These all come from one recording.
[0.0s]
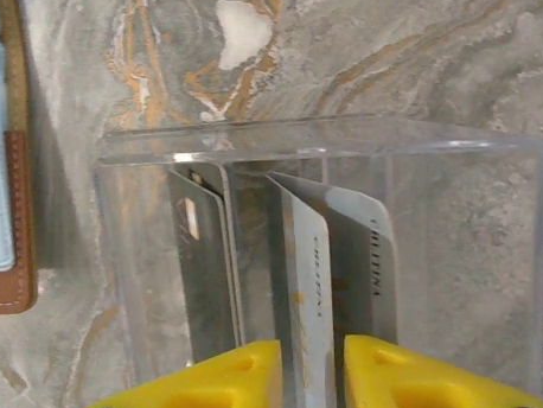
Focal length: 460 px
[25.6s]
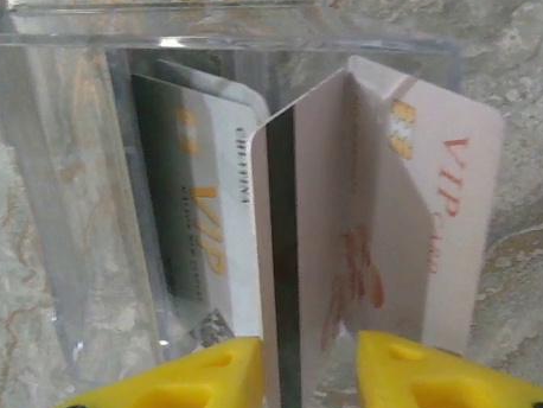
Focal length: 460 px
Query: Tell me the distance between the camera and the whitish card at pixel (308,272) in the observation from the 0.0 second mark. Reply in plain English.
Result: Looking through the camera, the whitish card at pixel (308,272) in the observation from the 0.0 second mark is about 92 millimeters away.
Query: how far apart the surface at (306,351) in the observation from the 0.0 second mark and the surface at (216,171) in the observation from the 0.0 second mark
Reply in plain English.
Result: The surface at (306,351) in the observation from the 0.0 second mark and the surface at (216,171) in the observation from the 0.0 second mark sit about 49 millimeters from each other.
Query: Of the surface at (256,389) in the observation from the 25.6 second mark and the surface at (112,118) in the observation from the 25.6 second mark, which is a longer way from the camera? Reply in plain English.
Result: Looking at the surface at (256,389) in the observation from the 25.6 second mark and the surface at (112,118) in the observation from the 25.6 second mark, the one further back is the surface at (112,118) in the observation from the 25.6 second mark.
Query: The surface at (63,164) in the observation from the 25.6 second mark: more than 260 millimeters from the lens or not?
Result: No.
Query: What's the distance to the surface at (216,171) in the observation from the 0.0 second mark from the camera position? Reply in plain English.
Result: The distance between the lens and the surface at (216,171) in the observation from the 0.0 second mark is 119 millimeters.
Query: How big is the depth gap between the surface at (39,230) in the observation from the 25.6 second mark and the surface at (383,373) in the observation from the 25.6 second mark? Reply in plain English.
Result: Taking the surface at (383,373) in the observation from the 25.6 second mark as the reference, the surface at (39,230) in the observation from the 25.6 second mark is farther away by 105 millimeters.
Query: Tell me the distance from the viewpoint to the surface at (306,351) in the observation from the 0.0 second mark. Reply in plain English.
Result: The distance between the camera and the surface at (306,351) in the observation from the 0.0 second mark comes out to 100 millimeters.
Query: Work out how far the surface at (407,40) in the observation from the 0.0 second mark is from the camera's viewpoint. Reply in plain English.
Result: The depth of the surface at (407,40) in the observation from the 0.0 second mark is 143 millimeters.
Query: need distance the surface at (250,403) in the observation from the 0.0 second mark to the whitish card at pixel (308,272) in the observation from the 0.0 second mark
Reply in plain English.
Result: In the real scene, the surface at (250,403) in the observation from the 0.0 second mark and the whitish card at pixel (308,272) in the observation from the 0.0 second mark are separated by 31 millimeters, point to point.
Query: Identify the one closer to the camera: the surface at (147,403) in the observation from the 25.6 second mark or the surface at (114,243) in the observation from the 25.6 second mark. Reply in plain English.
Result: Between the surface at (147,403) in the observation from the 25.6 second mark and the surface at (114,243) in the observation from the 25.6 second mark, the lens is nearest to the surface at (147,403) in the observation from the 25.6 second mark.
